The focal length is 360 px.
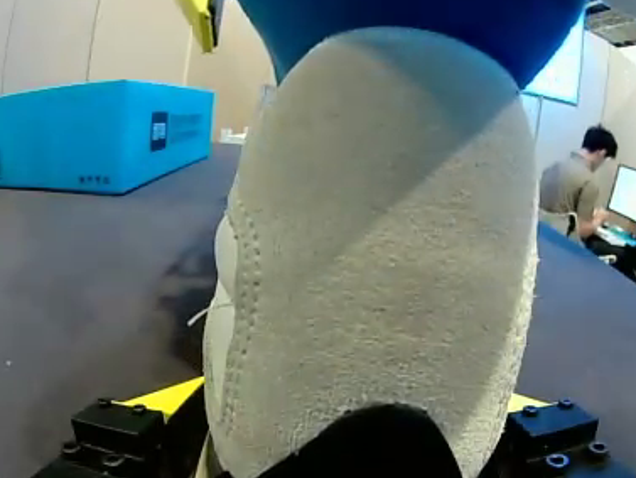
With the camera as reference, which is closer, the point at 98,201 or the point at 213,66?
the point at 98,201

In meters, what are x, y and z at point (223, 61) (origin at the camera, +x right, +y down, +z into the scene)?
(-0.703, -1.298, 2.328)

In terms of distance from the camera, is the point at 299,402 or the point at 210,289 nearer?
the point at 299,402

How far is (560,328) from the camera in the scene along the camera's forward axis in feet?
0.682

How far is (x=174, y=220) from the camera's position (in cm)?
33.0

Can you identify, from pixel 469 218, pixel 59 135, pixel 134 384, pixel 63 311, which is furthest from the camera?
pixel 59 135

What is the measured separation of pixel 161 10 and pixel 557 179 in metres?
2.891

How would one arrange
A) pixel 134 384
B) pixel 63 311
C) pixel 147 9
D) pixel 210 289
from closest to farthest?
1. pixel 134 384
2. pixel 63 311
3. pixel 210 289
4. pixel 147 9

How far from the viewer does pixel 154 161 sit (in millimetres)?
466

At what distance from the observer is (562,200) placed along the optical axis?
1631mm

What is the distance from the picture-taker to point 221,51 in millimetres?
2306

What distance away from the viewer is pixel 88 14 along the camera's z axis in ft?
5.627

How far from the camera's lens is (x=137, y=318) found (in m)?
0.174

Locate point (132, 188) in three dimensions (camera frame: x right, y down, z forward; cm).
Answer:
(-24.0, -6.6, 41.4)

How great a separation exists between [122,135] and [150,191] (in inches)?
3.31

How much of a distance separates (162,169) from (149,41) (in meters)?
2.337

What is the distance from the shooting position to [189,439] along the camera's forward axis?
0.082m

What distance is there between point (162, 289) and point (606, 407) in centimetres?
27.1

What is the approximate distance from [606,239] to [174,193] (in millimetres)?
2168

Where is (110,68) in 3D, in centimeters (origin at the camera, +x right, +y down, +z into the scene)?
(-148.2, -121.1, 201.1)

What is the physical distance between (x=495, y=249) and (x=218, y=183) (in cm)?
48.2

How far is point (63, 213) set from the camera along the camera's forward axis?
0.311 metres

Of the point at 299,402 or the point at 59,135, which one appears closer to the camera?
the point at 299,402
